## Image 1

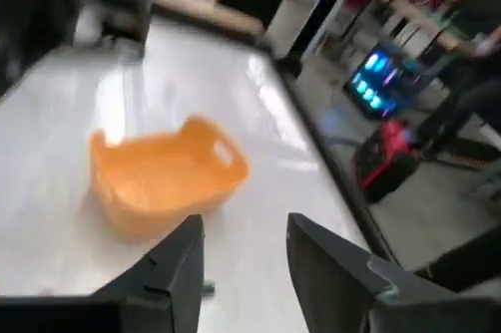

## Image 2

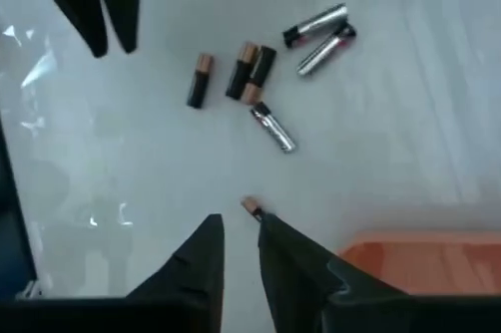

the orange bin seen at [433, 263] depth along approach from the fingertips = 0.110 m
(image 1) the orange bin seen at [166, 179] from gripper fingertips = 0.266 m
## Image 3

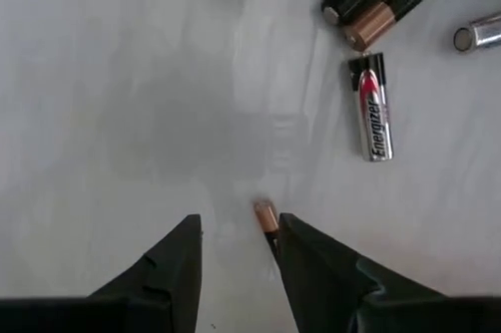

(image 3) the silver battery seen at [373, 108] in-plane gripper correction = Right: 0.063 m, up: 0.034 m
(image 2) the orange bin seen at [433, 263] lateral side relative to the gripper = Right
